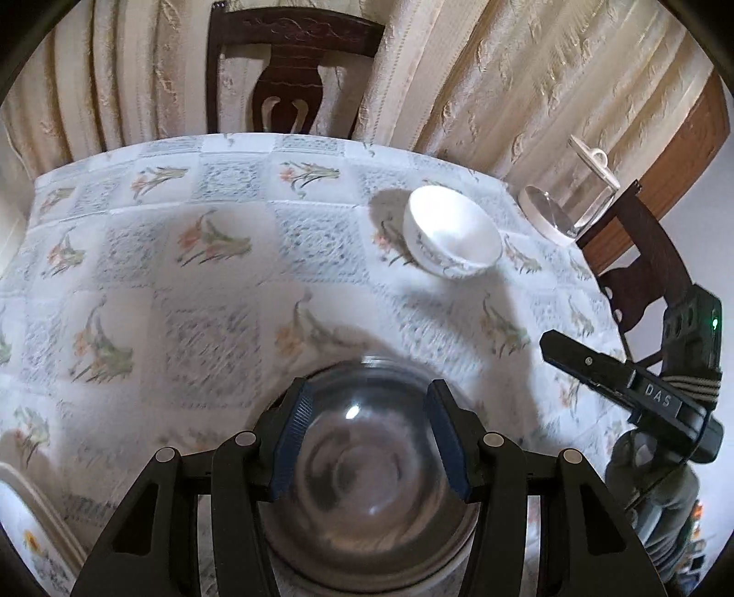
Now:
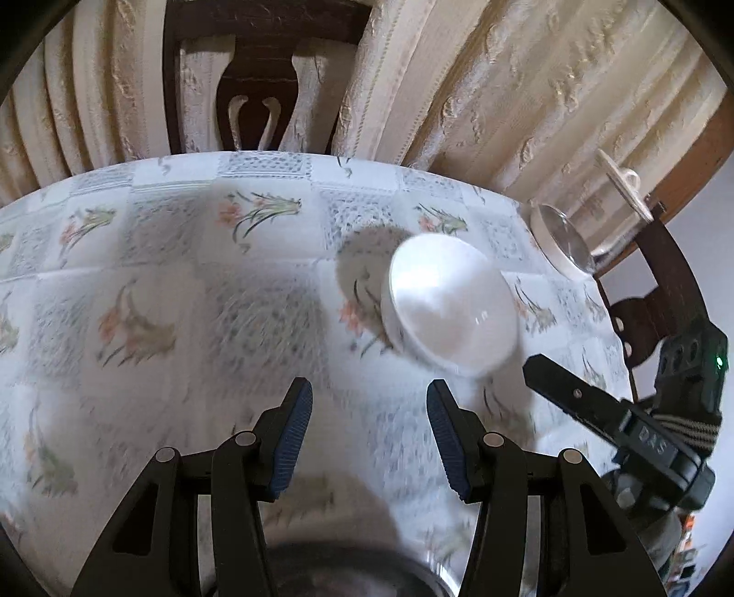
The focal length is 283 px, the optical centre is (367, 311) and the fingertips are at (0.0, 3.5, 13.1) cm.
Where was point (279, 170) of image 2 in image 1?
[321, 148]
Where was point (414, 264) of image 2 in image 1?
[428, 202]
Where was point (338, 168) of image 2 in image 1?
[364, 150]
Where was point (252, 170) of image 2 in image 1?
[300, 147]
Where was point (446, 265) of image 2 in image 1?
[451, 207]
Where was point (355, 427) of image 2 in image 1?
[388, 309]
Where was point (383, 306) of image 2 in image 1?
[404, 230]
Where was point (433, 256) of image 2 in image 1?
[441, 199]
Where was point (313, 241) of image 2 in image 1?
[350, 195]
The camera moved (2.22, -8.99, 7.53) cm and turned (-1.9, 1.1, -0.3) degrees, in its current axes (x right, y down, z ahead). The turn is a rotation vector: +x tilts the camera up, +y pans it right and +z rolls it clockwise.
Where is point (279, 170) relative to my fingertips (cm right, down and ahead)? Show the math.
Same point in image 1: (321, 148)
Lens distortion: too large to triangulate
Estimated depth ≈ 25.8 cm
Right of the camera ≈ -9.1 cm
Down from the camera ≈ -14.7 cm
Offset = (right, down, depth) - fingertips = (-9.1, -14.7, 25.8) - (0.0, 3.5, 13.1) = (-9.1, -18.2, 12.7) cm
Between the fingers? no
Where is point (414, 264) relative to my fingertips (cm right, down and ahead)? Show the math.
Same point in image 1: (428, 202)
Lens distortion: too large to triangulate
Estimated depth ≈ 20.8 cm
Right of the camera = (x - centre x) * depth / focal length = (414 - 367) * 20.8 / 283 = 3.5 cm
Down from the camera = (y - centre y) * depth / focal length = (264 - 311) * 20.8 / 283 = -3.5 cm
Offset = (right, down, depth) - fingertips = (3.5, -3.5, 20.8) - (0.0, 3.5, 13.1) = (3.5, -7.0, 7.7) cm
Between the fingers? no
